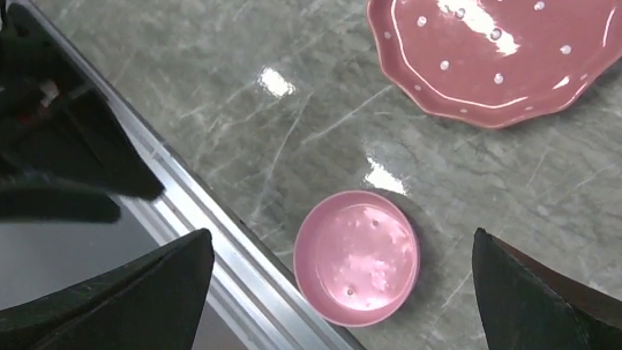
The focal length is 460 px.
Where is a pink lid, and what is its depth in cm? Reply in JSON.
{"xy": [356, 250], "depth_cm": 39.9}
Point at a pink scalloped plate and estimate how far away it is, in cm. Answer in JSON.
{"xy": [502, 8], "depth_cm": 34.1}
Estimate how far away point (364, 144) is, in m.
0.401
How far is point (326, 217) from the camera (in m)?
0.407
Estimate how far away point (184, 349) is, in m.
0.126
